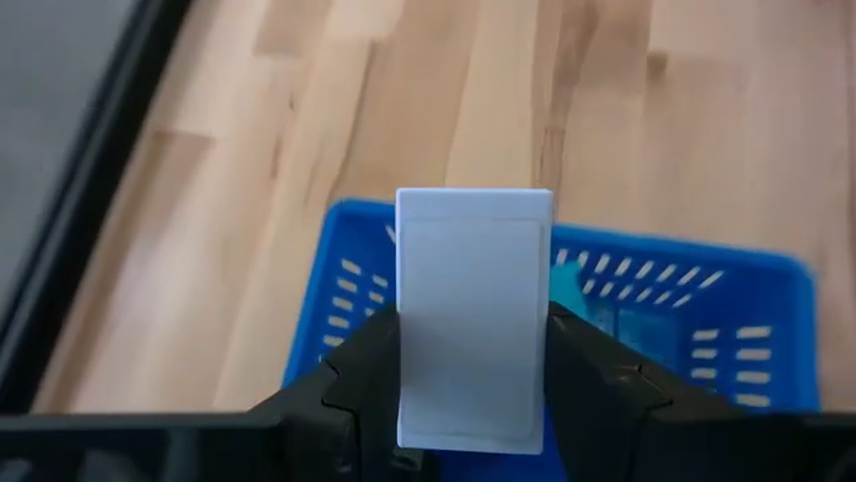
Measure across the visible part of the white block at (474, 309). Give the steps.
Physical span ≈ 6.2 cm
Endpoints: (474, 190), (474, 450)
Apparent span = 450 − 190 = 260 px
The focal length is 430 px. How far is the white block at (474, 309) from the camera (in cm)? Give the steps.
Distance from the camera = focal length × physical span / apparent span = 430 × 6.2 / 260 = 10.3 cm
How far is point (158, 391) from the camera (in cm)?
21.0
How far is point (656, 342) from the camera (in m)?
0.175
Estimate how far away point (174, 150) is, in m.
0.246
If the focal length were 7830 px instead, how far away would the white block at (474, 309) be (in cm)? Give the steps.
Distance from the camera = focal length × physical span / apparent span = 7830 × 6.2 / 260 = 186.7 cm
